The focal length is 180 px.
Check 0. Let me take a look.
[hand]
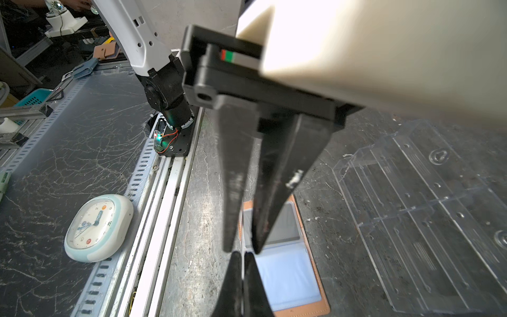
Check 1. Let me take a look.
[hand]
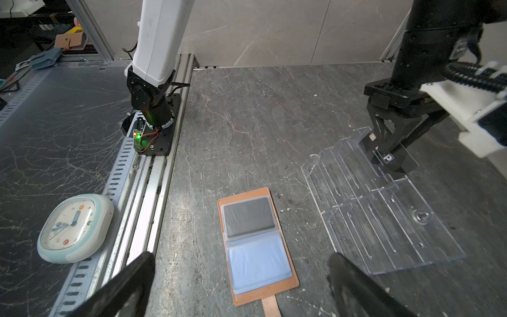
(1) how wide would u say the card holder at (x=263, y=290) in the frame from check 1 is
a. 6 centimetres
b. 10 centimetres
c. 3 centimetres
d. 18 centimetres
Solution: b
